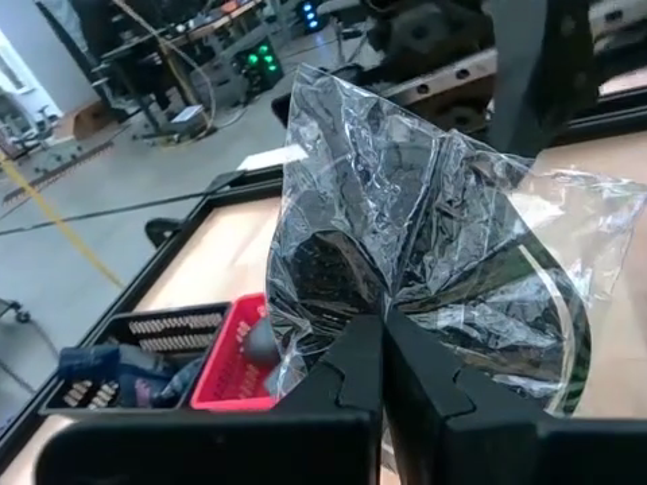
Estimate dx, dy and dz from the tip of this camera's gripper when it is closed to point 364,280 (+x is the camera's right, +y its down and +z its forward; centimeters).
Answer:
(-0.4, -1.1, -0.5)

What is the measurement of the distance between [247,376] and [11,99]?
6.61 metres

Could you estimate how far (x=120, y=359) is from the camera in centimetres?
40.9

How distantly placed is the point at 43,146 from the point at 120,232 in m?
3.31

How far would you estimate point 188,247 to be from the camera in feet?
2.13

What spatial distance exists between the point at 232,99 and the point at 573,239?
5440 millimetres

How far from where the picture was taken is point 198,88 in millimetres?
5010

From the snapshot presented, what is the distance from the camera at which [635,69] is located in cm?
18.0

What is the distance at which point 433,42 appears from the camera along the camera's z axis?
0.20 m

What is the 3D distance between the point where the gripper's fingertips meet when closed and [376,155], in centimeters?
4.3

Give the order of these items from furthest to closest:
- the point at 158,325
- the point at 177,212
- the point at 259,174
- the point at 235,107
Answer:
the point at 235,107 > the point at 177,212 > the point at 259,174 > the point at 158,325

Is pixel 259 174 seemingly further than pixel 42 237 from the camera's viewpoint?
No

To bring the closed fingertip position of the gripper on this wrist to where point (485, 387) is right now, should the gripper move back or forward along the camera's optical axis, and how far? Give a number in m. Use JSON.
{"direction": "back", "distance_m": 0.044}

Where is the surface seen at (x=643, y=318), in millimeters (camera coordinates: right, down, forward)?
(225, 54, 296)

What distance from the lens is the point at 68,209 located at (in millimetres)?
4329

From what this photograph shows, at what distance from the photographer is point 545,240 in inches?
4.18

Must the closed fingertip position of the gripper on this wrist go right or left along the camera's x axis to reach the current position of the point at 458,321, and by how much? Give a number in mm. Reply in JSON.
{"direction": "right", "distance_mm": 20}

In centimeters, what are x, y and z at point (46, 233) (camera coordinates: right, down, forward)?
(-245.7, -7.7, 393.2)

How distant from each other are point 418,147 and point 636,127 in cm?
48.9

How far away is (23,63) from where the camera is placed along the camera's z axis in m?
5.38

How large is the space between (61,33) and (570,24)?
6579mm

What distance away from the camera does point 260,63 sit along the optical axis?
514.6 centimetres

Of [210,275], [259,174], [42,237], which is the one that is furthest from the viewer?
[42,237]

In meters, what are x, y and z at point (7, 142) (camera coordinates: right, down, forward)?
(-3.924, -1.248, 5.518)

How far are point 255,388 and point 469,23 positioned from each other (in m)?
0.31
